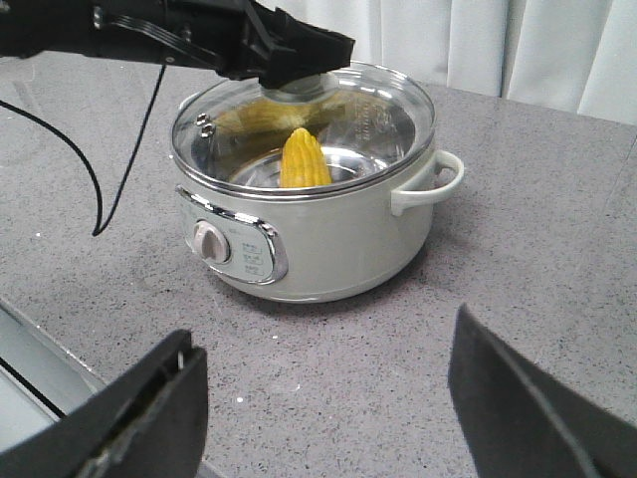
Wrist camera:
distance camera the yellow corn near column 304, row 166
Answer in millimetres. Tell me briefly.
That's 462 millimetres.
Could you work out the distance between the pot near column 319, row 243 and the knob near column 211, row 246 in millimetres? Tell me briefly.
About 92 millimetres apart.
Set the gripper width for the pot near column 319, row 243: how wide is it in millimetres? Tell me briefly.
239 millimetres or so.
